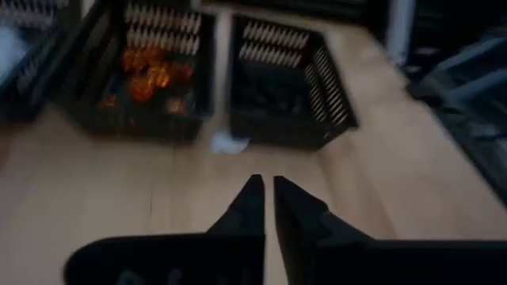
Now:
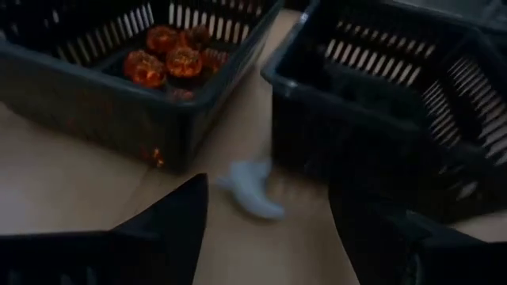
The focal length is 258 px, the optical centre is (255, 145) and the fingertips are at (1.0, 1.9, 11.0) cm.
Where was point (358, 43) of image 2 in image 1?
[261, 45]
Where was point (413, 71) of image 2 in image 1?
[296, 57]
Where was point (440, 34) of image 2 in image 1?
[307, 33]
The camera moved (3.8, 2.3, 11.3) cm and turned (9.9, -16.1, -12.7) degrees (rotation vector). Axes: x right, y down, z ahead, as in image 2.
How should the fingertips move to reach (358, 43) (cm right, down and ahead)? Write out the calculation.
Match in image 1: (261, 45)
Lens distortion: small
With the camera's turn undone = (261, 45) rotated by (-9.9, 16.1, 12.7) degrees = (351, 101)
Parallax in y = 101 - 43 = 58 px
Pixels from centre = 101 - 145 = -44 px
Depth = (focal length * move down - pixels from centre * move ahead) / parallax = (258 * 2.3 - (-44) * 11.3) / 58 = (593.4 - (-497.2)) / 58 = 1090.6 / 58 = 18.8 cm
Right of the camera = (x - centre x) * depth / focal length = (358 - 255) * 18.8 / 258 = 7.5 cm
Down from the camera = (y - centre y) * depth / focal length = (43 - 145) * 18.8 / 258 = -7.4 cm
From the fingertips = (right, down, depth) - fingertips = (7.5, -7.4, 18.8) - (1.0, 1.9, 11.0) = (6.5, -9.3, 7.8) cm
Between the fingers? no
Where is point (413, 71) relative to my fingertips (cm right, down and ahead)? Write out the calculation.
Match in image 1: (296, 57)
Lens distortion: small
With the camera's turn undone = (296, 57) rotated by (-9.9, 16.1, 12.7) degrees = (387, 118)
Parallax in y = 118 - 71 = 47 px
Pixels from centre = 118 - 145 = -27 px
Depth = (focal length * move down - pixels from centre * move ahead) / parallax = (258 * 2.3 - (-27) * 11.3) / 47 = (593.4 - (-305.1)) / 47 = 898.5 / 47 = 19.1 cm
Right of the camera ~ 11.9 cm
Down from the camera ~ -5.5 cm
From the fingertips = (right, down, depth) - fingertips = (11.9, -5.5, 19.1) - (1.0, 1.9, 11.0) = (10.9, -7.4, 8.1) cm
Between the fingers? no
